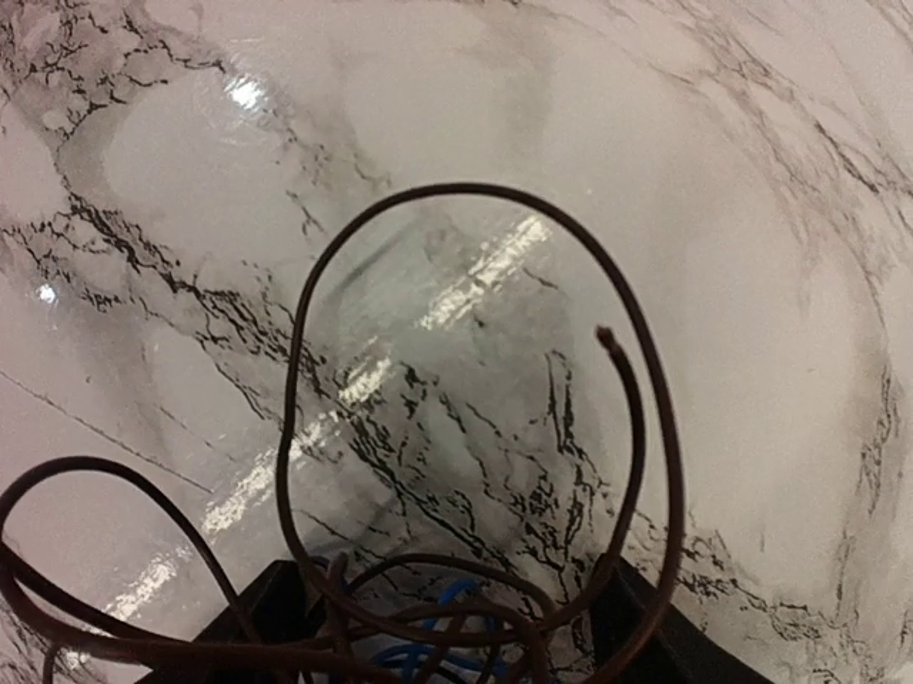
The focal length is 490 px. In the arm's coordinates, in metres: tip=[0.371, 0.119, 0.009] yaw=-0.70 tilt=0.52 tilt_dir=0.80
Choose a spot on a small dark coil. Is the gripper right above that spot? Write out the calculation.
Small dark coil: pixel (261, 659)
Going straight down, the gripper lands at: (449, 583)
Error right in the picture ≈ -0.034 m
Error up in the picture ≈ -0.006 m
Picture right, in the arm's axes = (cos(yaw), sin(yaw)) = (cos(-0.70), sin(-0.70)) = (0.765, -0.644)
Picture up, in the arm's axes = (-sin(yaw), cos(yaw)) = (0.644, 0.765)
Move = error right × picture right + error up × picture up = -0.034 × (0.765, -0.644) + (-0.006) × (0.644, 0.765) = (-0.030, 0.017) m
Target = tip + move = (0.371, 0.119) + (-0.030, 0.017) = (0.341, 0.136) m
Length of the move = √((-0.030)² + 0.017²) = 0.034 m
Lined up (within 0.02 m)? 0.034 ≥ 0.02, so no
